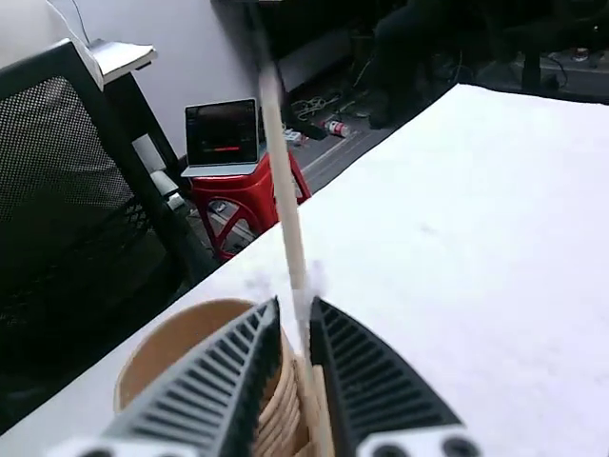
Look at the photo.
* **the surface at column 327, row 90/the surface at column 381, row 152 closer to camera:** surface at column 381, row 152
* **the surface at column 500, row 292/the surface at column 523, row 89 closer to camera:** surface at column 500, row 292
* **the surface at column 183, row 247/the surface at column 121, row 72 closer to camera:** surface at column 183, row 247
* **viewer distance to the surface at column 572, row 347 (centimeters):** 32.8
